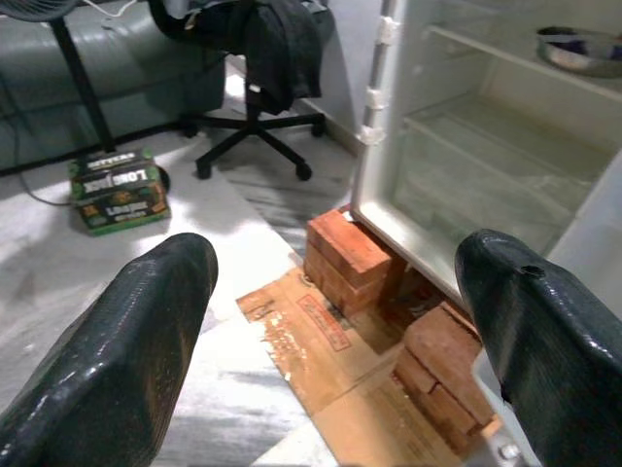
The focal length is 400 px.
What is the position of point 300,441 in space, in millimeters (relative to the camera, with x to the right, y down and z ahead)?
(-29, 421, 789)

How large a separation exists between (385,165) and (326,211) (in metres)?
0.431

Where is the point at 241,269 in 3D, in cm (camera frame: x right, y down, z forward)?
(-20.5, 10.0, 109.0)

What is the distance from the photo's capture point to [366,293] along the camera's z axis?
94.0 centimetres

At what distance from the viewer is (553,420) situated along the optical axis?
0.215 ft

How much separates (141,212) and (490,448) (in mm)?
1065

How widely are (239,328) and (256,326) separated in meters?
0.040

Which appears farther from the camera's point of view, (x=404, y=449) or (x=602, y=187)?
(x=404, y=449)

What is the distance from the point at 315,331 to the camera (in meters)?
0.959

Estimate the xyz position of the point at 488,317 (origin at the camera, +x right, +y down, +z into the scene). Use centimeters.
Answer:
(3.8, 1.9, 8.5)

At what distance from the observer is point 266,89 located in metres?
1.036

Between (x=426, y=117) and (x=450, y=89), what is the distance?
3.45 inches

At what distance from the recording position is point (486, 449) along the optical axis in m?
0.788

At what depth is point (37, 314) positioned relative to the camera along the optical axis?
3.140 ft

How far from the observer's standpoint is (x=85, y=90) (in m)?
1.074

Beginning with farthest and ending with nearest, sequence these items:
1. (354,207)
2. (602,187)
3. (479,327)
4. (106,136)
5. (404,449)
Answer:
(106,136) → (354,207) → (404,449) → (602,187) → (479,327)

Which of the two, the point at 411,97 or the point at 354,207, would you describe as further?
the point at 354,207

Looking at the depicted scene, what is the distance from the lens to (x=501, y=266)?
8.1 cm

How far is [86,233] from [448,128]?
104.0cm

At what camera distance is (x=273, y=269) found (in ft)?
3.584

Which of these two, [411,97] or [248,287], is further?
[248,287]

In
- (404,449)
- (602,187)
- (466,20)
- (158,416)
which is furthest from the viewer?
(404,449)

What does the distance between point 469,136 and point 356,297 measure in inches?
16.93
